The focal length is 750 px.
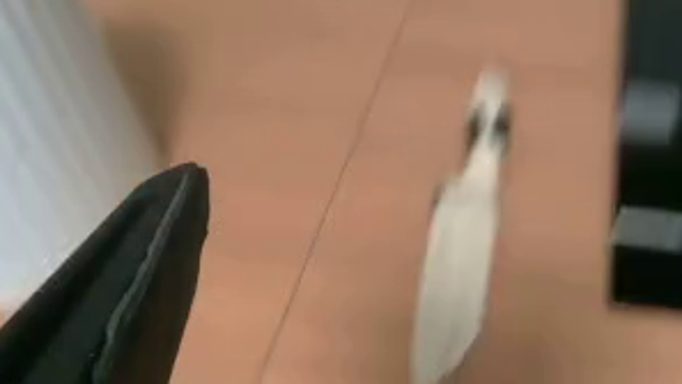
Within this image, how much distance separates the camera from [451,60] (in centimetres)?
57.5

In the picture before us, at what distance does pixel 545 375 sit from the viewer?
0.392m

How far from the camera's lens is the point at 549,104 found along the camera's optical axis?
1.730ft

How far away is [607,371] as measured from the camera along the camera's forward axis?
1.274 ft

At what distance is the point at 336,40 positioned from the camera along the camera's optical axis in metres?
0.612

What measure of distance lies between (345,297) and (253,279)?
5.9cm

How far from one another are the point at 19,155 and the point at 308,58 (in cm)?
24.3

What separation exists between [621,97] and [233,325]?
310 mm

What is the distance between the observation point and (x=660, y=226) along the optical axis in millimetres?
442

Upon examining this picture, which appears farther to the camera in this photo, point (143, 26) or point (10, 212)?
point (143, 26)

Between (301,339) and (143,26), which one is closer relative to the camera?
(301,339)

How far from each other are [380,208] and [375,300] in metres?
0.071

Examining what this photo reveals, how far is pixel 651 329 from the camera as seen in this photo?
1.311 ft

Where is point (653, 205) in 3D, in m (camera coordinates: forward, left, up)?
(0.452, -0.197, -0.008)

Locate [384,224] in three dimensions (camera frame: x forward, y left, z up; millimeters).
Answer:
(476, -29, -20)

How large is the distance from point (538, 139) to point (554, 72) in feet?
0.240

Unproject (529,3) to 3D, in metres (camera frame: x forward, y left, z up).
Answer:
(0.612, -0.158, 0.157)

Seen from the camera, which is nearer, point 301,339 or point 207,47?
point 301,339

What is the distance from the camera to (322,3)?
0.650 metres

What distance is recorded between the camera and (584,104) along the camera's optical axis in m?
0.523

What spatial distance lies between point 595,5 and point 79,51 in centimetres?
39.4
